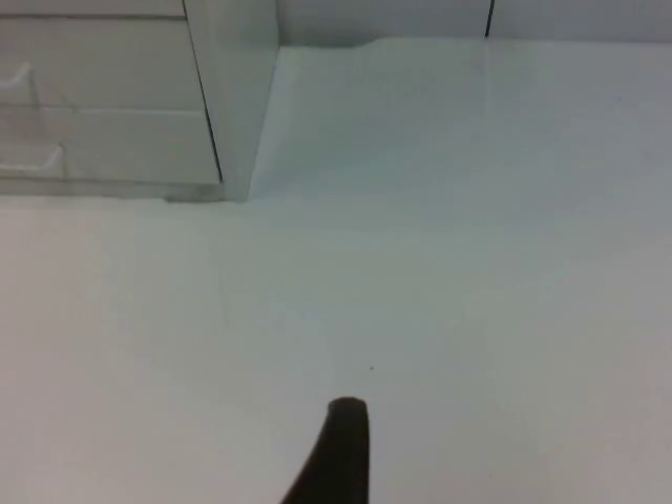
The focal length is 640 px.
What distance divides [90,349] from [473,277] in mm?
289

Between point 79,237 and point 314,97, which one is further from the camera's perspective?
point 314,97

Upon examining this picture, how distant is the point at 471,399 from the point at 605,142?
31.2cm

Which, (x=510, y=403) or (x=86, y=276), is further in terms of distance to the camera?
(x=86, y=276)

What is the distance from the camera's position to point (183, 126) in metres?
0.499

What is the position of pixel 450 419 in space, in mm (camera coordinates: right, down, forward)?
(76, 98, 420)

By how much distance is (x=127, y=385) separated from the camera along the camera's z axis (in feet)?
1.454

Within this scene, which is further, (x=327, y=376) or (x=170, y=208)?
(x=170, y=208)

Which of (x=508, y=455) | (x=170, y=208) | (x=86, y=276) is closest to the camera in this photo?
(x=508, y=455)

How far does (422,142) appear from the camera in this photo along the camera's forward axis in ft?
1.993

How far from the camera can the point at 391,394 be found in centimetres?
43.3

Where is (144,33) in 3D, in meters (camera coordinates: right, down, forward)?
(-0.129, -0.161, 0.438)

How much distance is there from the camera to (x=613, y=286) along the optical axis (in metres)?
0.489

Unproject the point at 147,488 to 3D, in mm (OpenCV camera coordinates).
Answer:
(-115, 134, 395)

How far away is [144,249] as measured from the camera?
20.75 inches

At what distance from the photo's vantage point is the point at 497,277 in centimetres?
49.6

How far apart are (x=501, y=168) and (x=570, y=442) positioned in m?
0.265

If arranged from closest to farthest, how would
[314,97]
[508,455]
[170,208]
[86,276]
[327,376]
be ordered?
[508,455] < [327,376] < [86,276] < [170,208] < [314,97]

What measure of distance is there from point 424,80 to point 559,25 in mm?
168

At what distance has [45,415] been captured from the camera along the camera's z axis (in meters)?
0.431

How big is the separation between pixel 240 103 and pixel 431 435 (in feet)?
1.002

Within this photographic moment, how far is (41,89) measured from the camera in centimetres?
47.9

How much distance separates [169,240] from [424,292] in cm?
21.4
